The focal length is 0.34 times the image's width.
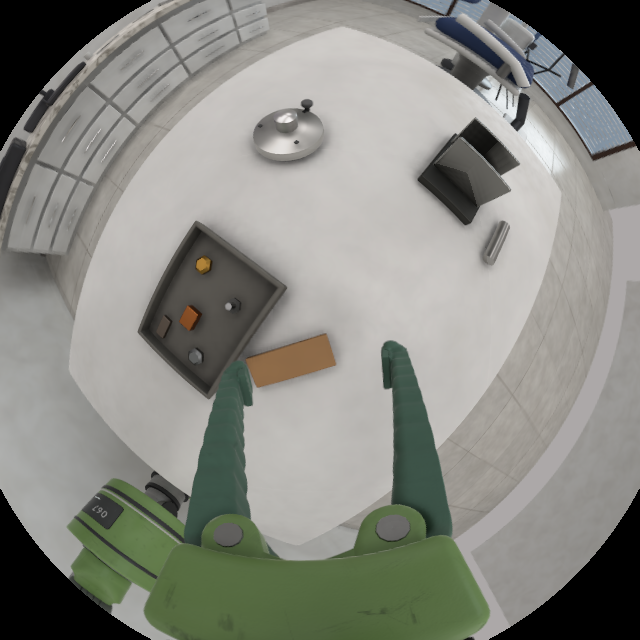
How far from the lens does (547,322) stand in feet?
3.822

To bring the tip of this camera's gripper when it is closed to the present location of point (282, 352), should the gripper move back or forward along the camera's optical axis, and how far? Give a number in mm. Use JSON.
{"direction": "forward", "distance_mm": 85}

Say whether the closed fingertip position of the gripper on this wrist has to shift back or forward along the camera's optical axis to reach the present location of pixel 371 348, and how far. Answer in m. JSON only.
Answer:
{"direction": "forward", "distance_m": 0.099}

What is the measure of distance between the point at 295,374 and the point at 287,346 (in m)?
0.044

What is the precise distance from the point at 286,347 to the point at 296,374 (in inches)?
1.73

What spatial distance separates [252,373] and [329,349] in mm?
124

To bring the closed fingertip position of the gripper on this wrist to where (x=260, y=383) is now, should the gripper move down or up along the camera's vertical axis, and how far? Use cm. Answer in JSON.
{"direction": "down", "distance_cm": 4.5}

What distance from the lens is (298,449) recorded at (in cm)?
34.8

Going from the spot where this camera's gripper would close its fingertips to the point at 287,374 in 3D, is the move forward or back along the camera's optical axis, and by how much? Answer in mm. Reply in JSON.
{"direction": "forward", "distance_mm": 90}

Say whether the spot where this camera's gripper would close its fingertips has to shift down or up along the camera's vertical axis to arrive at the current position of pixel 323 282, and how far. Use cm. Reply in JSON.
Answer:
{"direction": "up", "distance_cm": 10.7}

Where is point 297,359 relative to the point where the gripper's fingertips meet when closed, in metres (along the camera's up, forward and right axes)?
(-0.005, 0.087, -0.028)

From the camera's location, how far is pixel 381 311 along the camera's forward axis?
32.0cm

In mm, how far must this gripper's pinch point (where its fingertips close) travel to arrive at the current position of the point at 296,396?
132

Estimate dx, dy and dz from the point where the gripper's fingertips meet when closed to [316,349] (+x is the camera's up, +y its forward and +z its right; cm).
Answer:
(1.0, 8.6, 0.0)

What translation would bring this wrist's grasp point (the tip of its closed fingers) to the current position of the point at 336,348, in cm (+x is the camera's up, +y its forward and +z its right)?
(1.0, 9.8, 3.0)

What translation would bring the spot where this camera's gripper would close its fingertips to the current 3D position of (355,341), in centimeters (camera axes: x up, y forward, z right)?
(2.0, 9.8, 5.9)

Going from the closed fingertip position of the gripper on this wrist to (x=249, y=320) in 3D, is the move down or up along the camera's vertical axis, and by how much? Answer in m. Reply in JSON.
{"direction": "up", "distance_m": 0.052}

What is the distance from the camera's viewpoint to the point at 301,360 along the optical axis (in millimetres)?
315

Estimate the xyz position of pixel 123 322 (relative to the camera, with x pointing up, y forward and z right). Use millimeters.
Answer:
(-5, 314, -397)

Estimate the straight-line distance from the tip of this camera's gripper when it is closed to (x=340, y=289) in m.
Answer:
0.136
